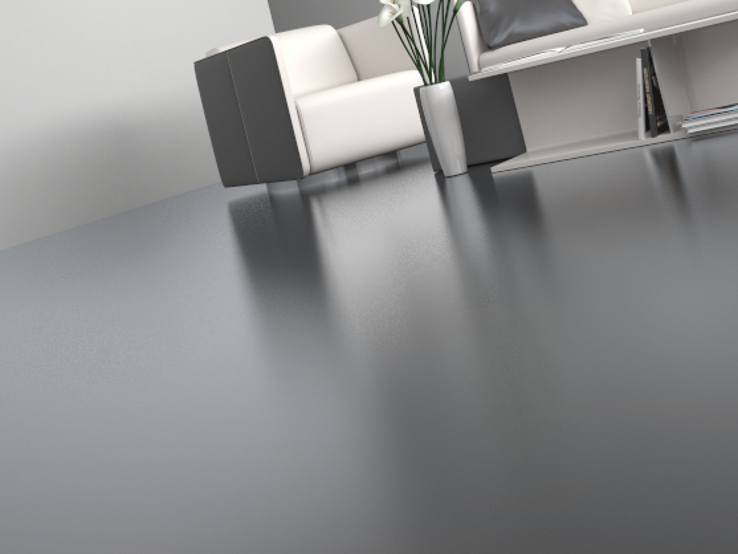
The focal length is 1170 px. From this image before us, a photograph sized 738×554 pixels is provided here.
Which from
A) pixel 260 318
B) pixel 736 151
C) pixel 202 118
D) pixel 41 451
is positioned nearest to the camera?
pixel 41 451

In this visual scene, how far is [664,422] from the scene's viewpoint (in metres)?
1.14

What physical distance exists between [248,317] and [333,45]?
137 inches

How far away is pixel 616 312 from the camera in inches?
62.5

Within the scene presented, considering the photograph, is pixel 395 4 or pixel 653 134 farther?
pixel 395 4

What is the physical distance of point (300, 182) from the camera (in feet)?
16.7

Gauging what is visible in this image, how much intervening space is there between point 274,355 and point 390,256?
734 millimetres

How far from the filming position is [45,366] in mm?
2260

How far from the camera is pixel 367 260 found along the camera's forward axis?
8.40 ft

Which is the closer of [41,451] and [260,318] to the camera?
[41,451]

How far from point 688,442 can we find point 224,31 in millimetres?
6482

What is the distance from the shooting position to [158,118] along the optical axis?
671 cm

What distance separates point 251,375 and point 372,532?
0.72 meters

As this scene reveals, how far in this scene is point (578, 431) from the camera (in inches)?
46.3

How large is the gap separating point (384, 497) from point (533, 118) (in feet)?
9.48

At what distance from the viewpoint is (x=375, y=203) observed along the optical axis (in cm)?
366

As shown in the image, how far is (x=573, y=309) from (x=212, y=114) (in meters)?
3.93

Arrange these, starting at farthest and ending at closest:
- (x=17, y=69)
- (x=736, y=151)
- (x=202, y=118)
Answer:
(x=202, y=118) → (x=17, y=69) → (x=736, y=151)

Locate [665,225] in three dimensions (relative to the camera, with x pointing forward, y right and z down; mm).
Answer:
(2099, 527, -91)

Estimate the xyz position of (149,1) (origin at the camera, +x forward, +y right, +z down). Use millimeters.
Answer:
(6717, -1302, -1603)

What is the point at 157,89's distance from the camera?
22.0 ft

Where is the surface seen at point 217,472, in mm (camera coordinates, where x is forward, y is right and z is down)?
(1338, -165, 208)

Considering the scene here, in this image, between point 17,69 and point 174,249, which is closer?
point 174,249
